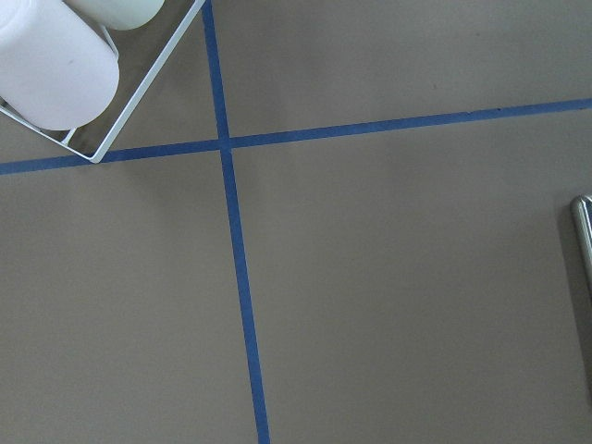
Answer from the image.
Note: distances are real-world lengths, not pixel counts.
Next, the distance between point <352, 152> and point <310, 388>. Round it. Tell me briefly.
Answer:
Point <352, 152> and point <310, 388> are 21 centimetres apart.
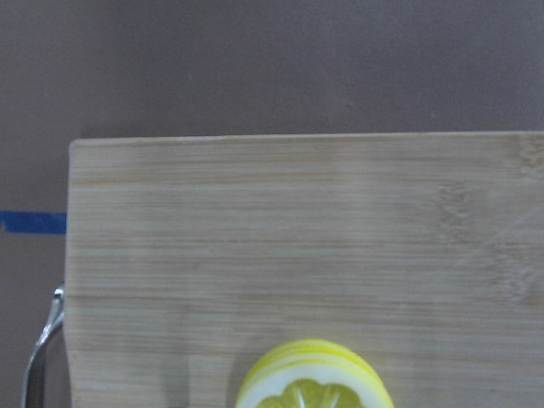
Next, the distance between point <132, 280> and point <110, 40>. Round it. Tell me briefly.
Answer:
Point <132, 280> and point <110, 40> are 11 centimetres apart.
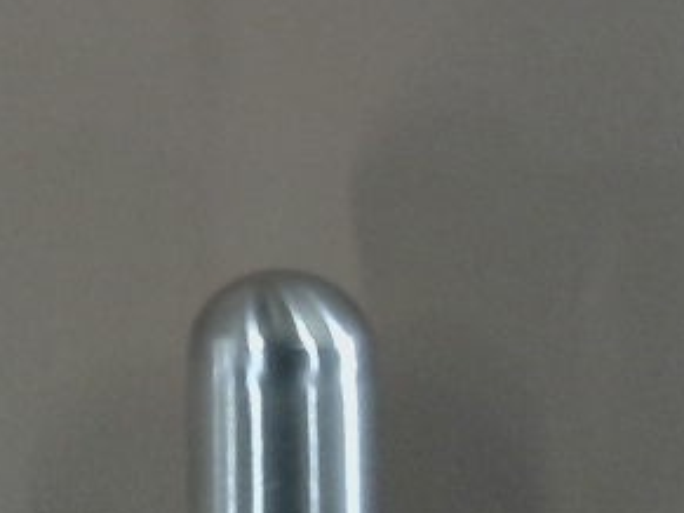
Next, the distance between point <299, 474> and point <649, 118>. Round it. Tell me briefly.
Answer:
Point <299, 474> and point <649, 118> are 8 centimetres apart.
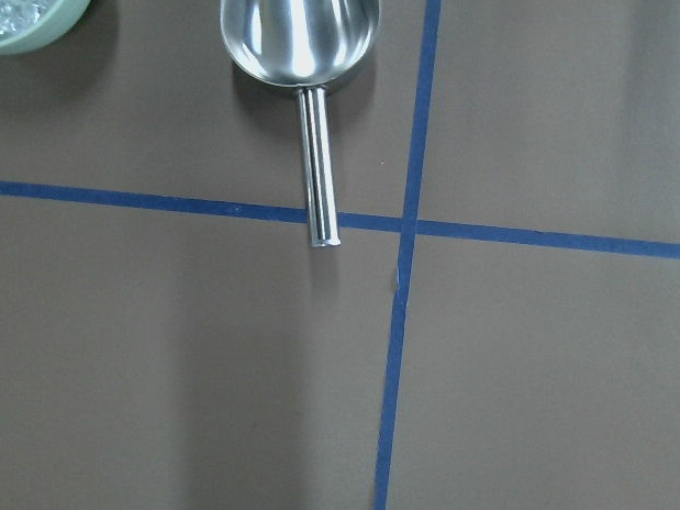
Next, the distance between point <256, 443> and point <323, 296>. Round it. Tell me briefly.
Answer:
Point <256, 443> and point <323, 296> are 11 centimetres apart.
